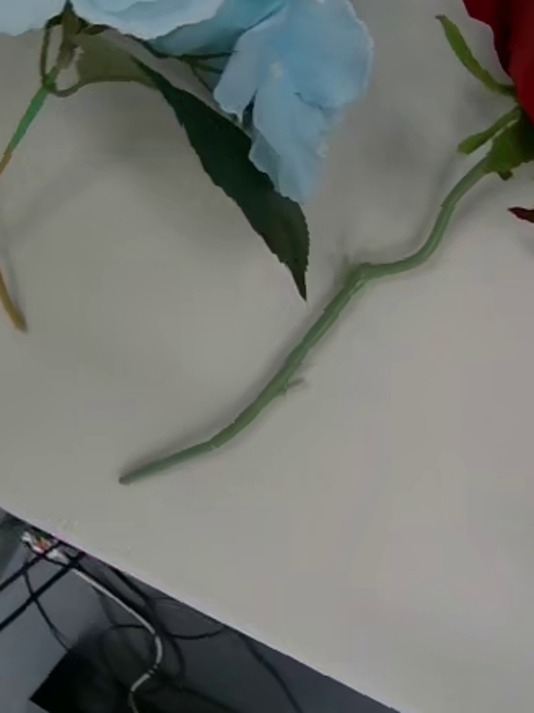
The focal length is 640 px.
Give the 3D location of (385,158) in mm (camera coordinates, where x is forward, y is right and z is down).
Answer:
(231, 42, -71)

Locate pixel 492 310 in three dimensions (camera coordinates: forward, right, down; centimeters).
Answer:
(23.8, 8.3, -1.7)

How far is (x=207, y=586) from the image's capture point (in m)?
0.335

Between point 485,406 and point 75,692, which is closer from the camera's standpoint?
point 485,406

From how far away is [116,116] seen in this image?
257 millimetres

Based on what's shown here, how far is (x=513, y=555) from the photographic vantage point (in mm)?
271

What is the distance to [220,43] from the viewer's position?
0.580 ft

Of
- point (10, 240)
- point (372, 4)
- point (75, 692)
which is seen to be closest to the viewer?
point (372, 4)

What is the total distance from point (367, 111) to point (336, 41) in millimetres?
55

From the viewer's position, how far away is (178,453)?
30.8 cm

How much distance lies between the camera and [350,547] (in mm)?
296

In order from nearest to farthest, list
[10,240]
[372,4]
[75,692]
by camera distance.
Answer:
[372,4]
[10,240]
[75,692]

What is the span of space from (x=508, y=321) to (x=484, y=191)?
48 millimetres

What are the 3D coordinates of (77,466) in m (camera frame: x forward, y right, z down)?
(0.333, -0.100, 0.058)

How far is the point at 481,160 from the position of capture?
22.2cm

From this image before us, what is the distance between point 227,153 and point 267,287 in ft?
0.285

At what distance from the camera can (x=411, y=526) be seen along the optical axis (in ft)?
0.926

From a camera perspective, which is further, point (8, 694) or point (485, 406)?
point (8, 694)

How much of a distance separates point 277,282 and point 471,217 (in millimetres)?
78

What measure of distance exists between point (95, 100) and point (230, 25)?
0.109 m

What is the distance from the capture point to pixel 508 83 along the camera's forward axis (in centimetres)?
21.0

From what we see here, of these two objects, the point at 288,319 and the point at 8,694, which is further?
the point at 8,694

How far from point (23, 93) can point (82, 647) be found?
62.23 inches
